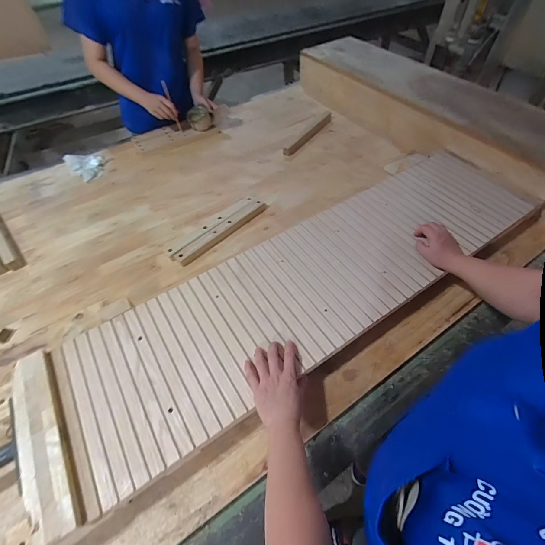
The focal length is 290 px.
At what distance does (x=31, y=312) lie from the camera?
0.716 meters

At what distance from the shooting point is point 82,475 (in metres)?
0.447

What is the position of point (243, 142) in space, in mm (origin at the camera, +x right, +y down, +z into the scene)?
(-117, -519, 1176)

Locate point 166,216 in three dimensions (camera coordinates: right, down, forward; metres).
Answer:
(-0.327, -0.172, 0.902)

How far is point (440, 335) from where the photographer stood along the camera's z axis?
2.127ft

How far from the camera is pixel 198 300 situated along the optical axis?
25.22 inches

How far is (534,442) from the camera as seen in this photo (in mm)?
172

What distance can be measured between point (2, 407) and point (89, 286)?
302 mm

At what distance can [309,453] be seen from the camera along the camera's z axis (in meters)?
0.535

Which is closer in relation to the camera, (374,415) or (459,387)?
(459,387)

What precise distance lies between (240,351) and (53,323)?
479 mm

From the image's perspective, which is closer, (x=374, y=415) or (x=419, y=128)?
(x=374, y=415)

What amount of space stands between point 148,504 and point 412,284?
652mm

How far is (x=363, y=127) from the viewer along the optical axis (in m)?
1.153

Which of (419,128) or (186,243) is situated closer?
(186,243)

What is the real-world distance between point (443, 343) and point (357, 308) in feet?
0.729

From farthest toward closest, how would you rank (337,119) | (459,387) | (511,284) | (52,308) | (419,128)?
(337,119), (419,128), (52,308), (511,284), (459,387)

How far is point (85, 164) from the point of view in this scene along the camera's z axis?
3.414ft

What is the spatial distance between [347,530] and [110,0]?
192.7cm

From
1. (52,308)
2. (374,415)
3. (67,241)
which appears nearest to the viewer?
(374,415)

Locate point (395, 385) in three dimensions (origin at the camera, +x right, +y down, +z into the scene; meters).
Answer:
(0.254, 0.233, 0.597)

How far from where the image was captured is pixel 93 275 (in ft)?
2.536

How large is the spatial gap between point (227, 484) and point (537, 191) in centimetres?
103.7
